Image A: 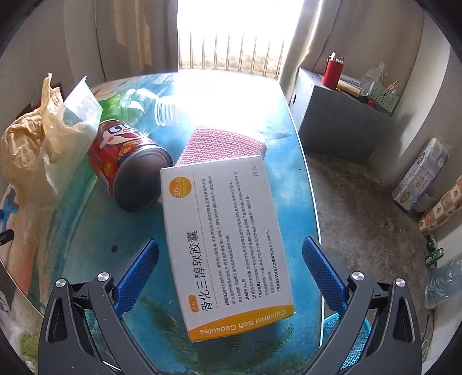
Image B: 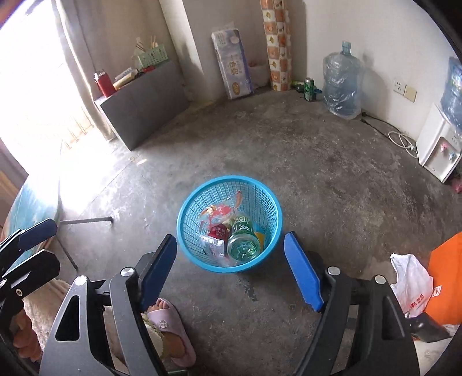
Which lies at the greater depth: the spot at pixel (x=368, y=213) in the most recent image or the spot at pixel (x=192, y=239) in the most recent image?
The spot at pixel (x=368, y=213) in the most recent image.
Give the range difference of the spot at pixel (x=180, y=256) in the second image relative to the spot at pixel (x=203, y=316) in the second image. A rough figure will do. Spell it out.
One hundred thirty-two millimetres.
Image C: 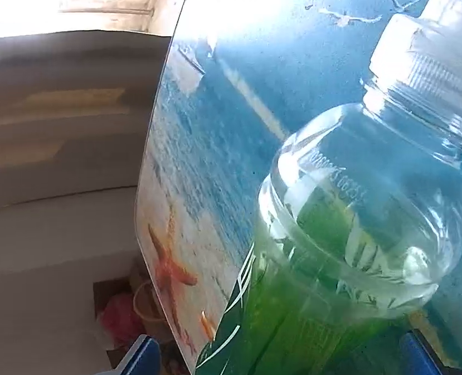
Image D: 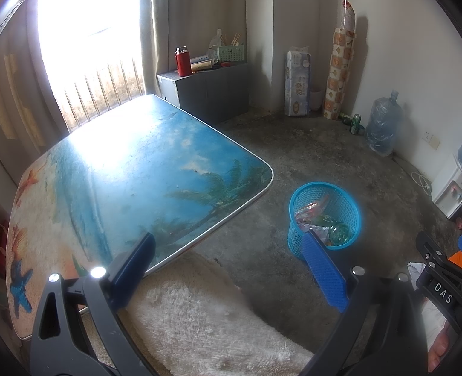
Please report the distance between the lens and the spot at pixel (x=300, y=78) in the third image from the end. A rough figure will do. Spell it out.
One thousand one hundred fourteen millimetres.
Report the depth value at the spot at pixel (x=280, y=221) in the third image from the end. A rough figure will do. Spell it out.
Three hundred seventy-six millimetres.
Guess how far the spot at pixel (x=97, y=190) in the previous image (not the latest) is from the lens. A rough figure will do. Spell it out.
One thousand two hundred sixty-one millimetres.
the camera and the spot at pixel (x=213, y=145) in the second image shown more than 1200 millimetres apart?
Nope.
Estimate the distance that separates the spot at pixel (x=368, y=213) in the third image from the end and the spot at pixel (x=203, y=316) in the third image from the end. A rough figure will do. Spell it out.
Six hundred ninety-six millimetres.
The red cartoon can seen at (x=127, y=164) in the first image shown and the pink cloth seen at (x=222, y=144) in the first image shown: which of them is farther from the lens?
The pink cloth.
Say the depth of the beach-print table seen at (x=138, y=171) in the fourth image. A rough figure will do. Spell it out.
Two hundred seventy-eight millimetres.
